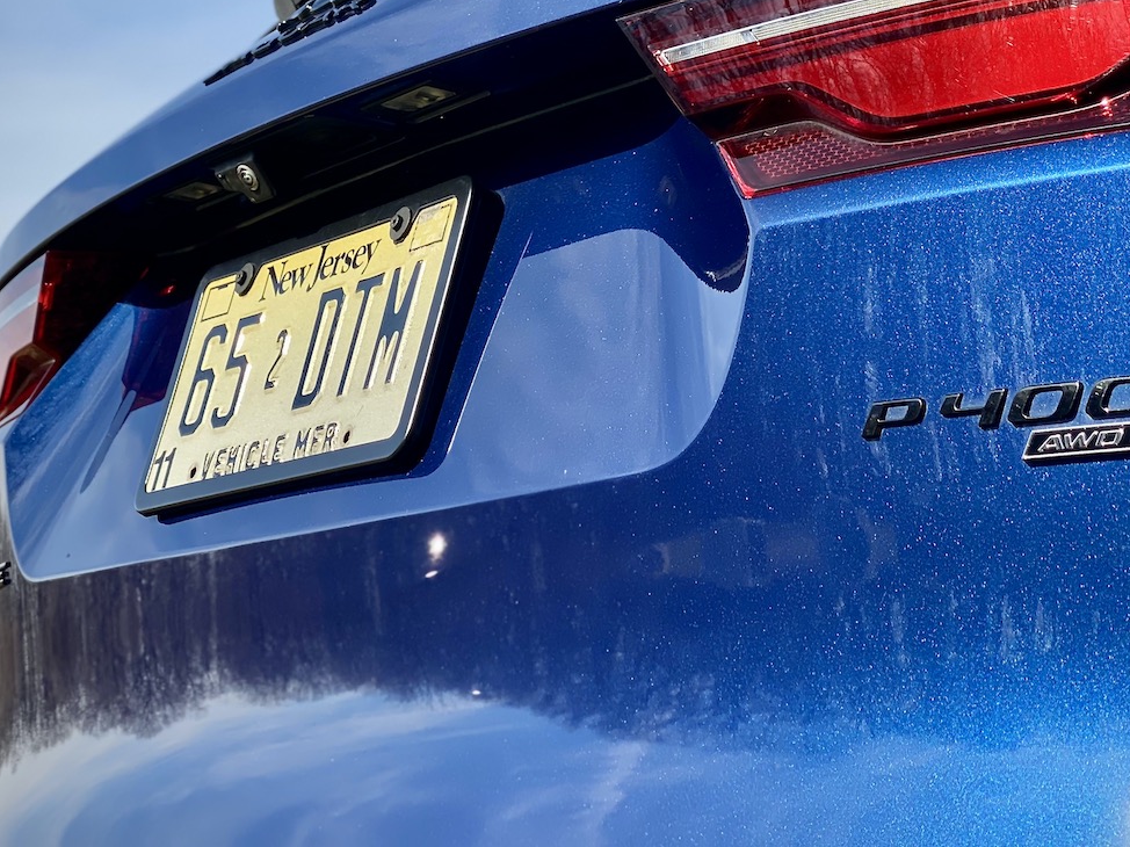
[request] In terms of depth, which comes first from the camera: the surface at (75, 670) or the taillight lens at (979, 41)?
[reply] The taillight lens at (979, 41).
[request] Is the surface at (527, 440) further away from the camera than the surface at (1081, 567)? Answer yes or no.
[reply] Yes.
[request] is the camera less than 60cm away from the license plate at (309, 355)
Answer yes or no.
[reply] No.
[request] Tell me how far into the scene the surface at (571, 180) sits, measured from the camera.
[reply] Maybe 122.2cm.
